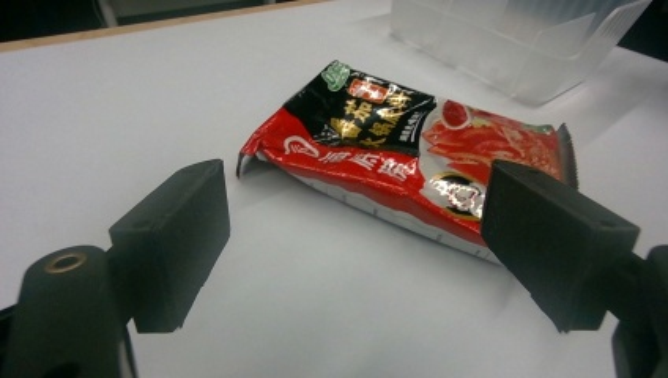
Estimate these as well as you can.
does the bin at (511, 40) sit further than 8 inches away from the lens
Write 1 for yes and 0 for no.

1

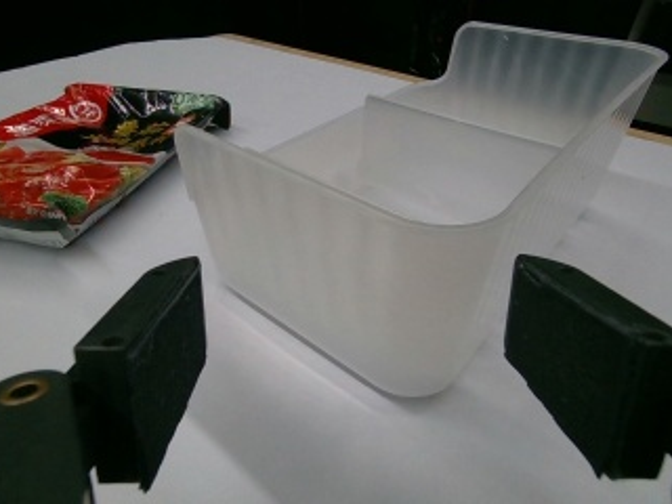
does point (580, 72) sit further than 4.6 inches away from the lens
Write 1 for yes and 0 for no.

1

